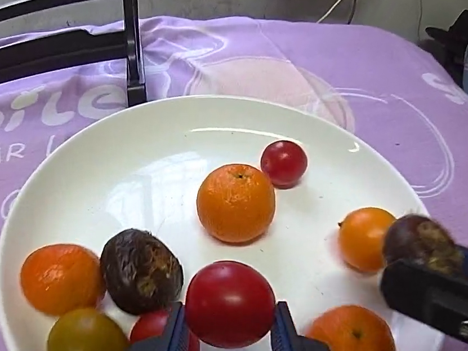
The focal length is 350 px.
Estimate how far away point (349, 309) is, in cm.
14.7
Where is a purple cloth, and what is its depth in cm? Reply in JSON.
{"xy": [459, 127], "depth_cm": 31.1}
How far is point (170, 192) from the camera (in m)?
0.228
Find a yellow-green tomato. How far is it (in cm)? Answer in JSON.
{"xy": [85, 348], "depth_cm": 12.3}
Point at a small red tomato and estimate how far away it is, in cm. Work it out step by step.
Location: (283, 163)
Edge pixels: (269, 143), (299, 181)
Apparent span = √((299 - 269)² + (181 - 143)²) = 48 px
True span ≈ 3.3 cm
Distance from the camera = focal length · true span / apparent span = 350 · 3.3 / 48 = 24.1 cm
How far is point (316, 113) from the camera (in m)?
0.294
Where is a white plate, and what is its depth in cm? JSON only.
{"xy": [75, 172], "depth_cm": 21.4}
